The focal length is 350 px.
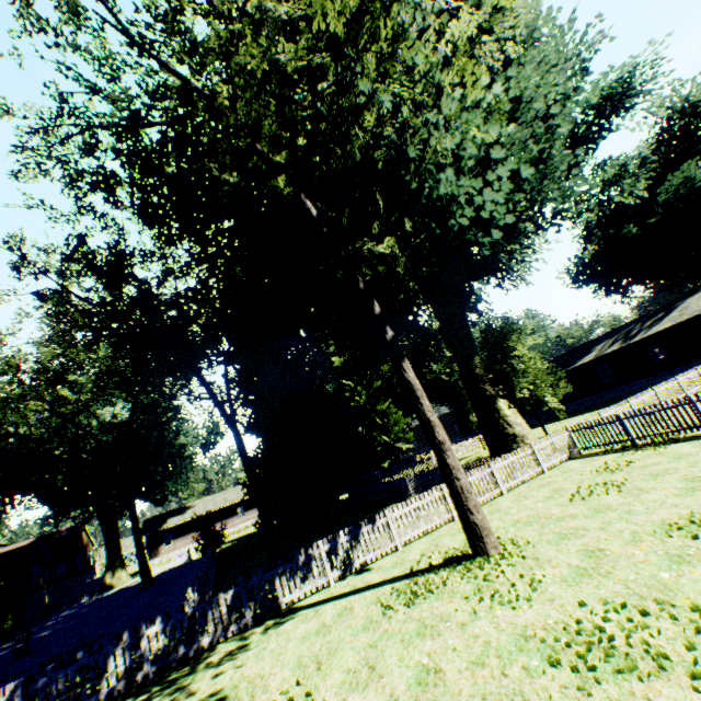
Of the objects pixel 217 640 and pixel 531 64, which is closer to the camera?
pixel 217 640

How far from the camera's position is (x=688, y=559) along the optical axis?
17.8 feet

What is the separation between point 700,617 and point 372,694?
435 centimetres

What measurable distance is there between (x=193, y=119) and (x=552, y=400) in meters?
20.6

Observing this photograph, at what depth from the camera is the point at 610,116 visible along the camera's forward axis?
2852 centimetres

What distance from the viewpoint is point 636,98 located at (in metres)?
26.7

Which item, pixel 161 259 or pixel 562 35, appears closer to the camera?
pixel 161 259

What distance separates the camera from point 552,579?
20.7 feet

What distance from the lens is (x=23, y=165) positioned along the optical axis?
419 inches

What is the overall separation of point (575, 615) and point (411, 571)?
16.5ft

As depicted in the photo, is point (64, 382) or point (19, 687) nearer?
point (19, 687)

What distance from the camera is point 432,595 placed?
7.54m

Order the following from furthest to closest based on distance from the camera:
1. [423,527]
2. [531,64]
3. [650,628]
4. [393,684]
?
[531,64] > [423,527] > [393,684] > [650,628]

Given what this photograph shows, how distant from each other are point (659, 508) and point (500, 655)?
531cm

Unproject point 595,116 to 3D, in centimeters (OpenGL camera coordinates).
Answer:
(2020, 1930, -2892)

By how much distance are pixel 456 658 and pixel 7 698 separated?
1026 centimetres

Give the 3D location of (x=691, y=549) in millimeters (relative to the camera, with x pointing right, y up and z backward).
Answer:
(5415, -3155, -5562)

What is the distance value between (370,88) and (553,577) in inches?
572

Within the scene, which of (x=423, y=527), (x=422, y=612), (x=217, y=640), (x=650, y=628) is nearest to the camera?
(x=650, y=628)

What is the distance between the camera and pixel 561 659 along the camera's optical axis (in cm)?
439

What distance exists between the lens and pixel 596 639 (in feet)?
14.8

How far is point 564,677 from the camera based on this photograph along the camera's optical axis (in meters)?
4.11

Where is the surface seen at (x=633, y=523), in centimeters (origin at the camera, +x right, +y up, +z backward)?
(591, -360, -731)
